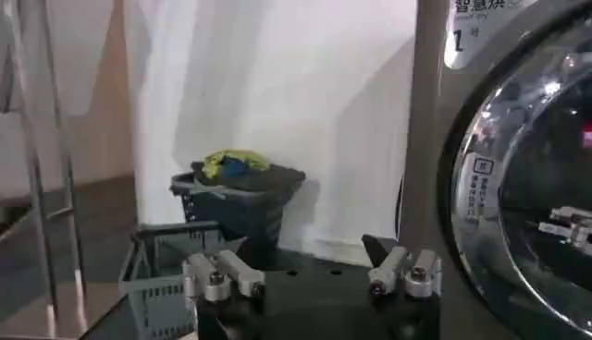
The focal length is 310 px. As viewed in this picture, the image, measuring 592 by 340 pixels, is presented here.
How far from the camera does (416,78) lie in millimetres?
518

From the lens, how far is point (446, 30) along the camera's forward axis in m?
0.474

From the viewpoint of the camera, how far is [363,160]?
129.0cm

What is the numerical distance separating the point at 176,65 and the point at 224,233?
89.2 cm

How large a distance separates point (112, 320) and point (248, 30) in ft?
4.027

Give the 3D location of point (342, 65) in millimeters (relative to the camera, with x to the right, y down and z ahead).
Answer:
(199, -430, 1247)

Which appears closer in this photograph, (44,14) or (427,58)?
(427,58)

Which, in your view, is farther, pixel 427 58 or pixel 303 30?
pixel 303 30

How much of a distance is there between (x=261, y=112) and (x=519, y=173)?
109.3 cm

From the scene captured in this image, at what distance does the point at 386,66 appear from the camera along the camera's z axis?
1189mm

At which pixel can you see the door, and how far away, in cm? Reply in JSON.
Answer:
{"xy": [518, 186], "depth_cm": 49.3}

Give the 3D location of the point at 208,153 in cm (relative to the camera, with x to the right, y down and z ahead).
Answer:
(-43.6, -8.3, 155.6)

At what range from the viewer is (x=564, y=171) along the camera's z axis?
0.475 metres

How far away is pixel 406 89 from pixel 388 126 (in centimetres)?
15.5

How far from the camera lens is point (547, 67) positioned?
40.9cm

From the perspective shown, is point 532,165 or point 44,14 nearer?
point 532,165

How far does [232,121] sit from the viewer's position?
1.473 metres

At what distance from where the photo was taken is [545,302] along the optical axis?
457 mm

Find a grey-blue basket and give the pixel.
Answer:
(158, 276)
